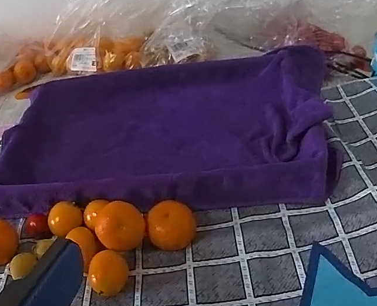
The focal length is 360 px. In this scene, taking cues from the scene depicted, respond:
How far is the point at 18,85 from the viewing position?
56.0 cm

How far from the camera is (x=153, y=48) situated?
0.497 metres

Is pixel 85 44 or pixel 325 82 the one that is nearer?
pixel 325 82

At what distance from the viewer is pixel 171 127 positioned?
1.346 ft

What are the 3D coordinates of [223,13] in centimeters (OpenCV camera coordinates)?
(4.4, -18.6, 45.6)

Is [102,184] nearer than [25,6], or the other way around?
[102,184]

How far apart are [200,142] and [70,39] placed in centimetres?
31.0

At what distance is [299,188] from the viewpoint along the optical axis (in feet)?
0.990

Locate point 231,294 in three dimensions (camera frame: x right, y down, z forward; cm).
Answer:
(3.0, 10.5, 25.4)

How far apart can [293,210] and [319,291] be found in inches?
3.24

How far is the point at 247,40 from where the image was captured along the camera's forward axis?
48.4 centimetres

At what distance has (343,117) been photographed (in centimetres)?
38.7

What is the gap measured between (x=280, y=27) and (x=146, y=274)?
36.2cm

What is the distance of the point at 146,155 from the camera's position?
379 mm

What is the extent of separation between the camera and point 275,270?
0.263m

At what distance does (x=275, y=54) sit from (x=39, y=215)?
341 millimetres

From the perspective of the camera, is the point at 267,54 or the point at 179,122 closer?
the point at 179,122
